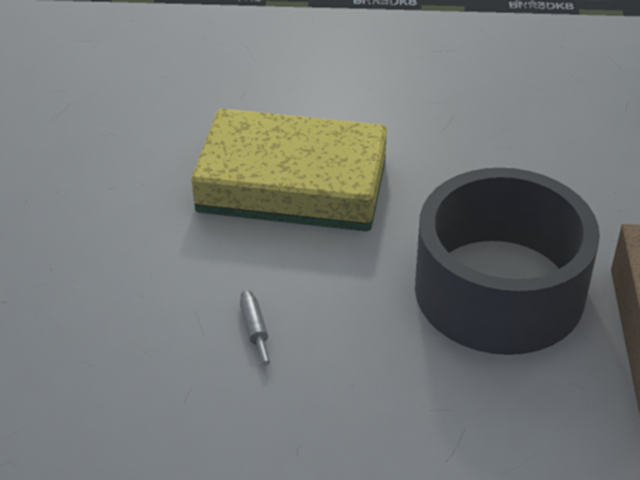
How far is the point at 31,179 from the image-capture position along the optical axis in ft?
2.25

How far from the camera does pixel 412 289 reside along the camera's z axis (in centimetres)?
61.8

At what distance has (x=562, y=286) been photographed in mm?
557

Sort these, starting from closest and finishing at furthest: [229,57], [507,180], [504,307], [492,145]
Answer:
[504,307] < [507,180] < [492,145] < [229,57]

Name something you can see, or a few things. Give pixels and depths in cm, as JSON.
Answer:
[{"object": "plug", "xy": [254, 323], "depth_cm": 58.8}, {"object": "sponge", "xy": [291, 169], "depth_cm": 64.9}]

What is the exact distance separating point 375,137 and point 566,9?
1504 mm

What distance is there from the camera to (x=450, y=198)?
0.61 metres

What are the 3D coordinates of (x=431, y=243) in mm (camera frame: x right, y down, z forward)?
(56, 2, 575)

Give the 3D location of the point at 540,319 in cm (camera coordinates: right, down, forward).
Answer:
(11.0, 4.0, 56.8)

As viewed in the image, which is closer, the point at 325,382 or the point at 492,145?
the point at 325,382

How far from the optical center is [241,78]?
2.489ft

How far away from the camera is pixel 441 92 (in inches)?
29.34

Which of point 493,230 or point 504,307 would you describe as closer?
point 504,307

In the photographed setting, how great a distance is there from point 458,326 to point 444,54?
259 millimetres

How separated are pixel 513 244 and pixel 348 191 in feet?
0.32

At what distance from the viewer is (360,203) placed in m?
0.64

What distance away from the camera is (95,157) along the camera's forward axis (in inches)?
27.60

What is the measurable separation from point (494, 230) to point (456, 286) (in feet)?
0.28
